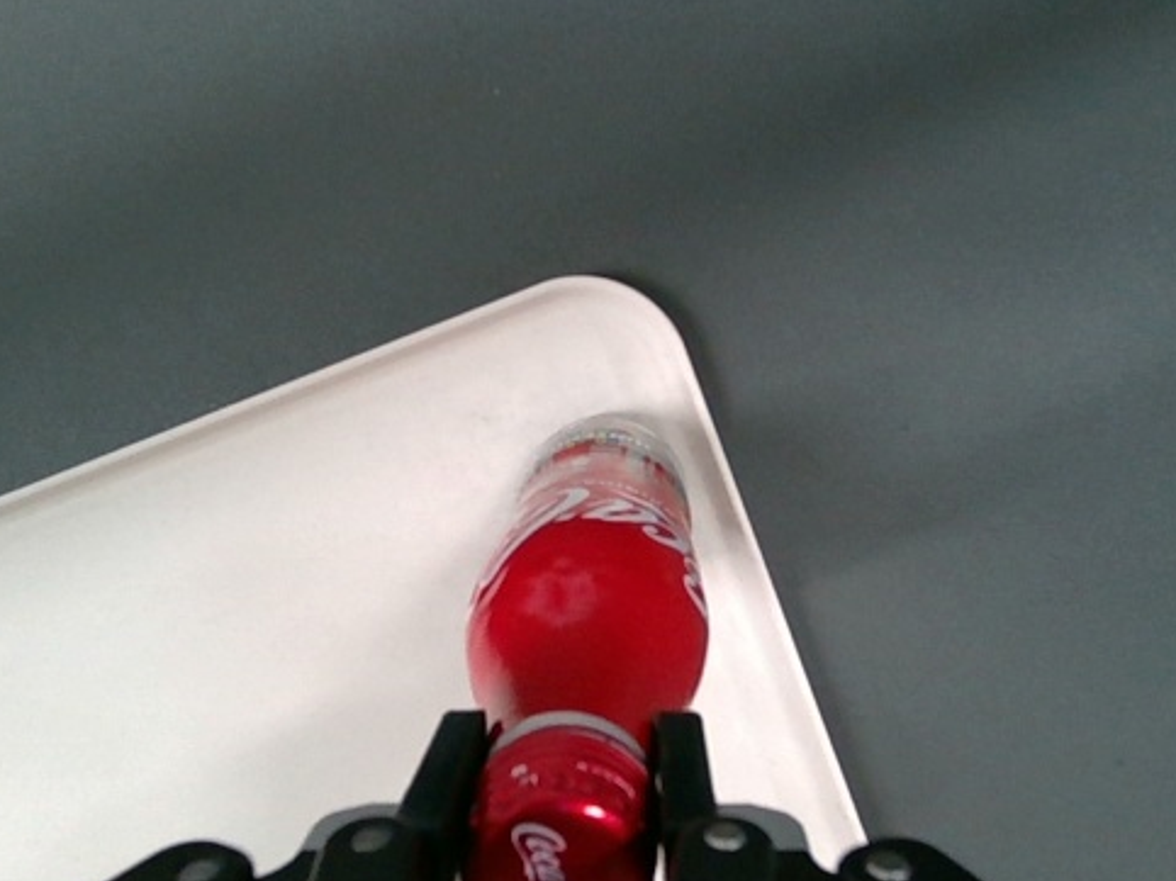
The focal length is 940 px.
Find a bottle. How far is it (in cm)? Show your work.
Position in the image: (588, 636)
Edge pixels: (472, 687), (694, 689)
Apparent span = sqrt((694 - 472)^2 + (689 - 687)^2) = 222 px
Real span: about 3.9 cm
Distance from the camera = focal length * real span / apparent span = 940 * 3.9 / 222 = 16.5 cm
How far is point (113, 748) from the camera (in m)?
0.322
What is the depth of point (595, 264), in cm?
29.8
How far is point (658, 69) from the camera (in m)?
0.290
